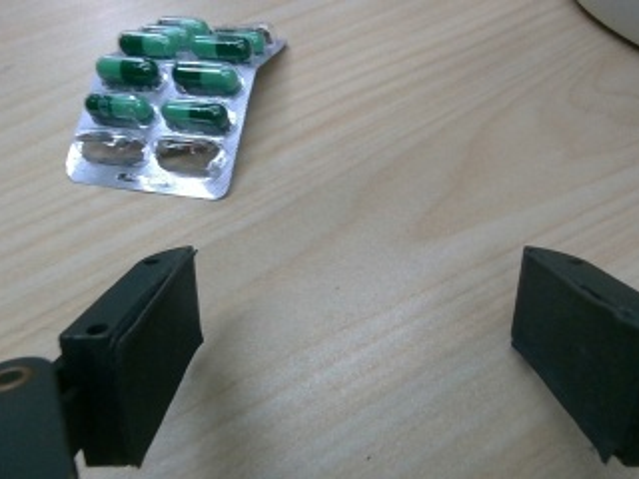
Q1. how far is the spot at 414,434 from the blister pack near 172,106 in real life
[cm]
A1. about 11 cm

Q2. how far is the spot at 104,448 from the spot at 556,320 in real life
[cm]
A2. about 8 cm

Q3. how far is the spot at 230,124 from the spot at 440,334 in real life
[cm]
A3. about 9 cm

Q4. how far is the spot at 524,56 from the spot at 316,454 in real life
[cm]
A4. about 15 cm

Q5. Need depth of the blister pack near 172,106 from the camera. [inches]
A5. about 5 in

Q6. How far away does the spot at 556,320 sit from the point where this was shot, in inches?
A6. about 3 in

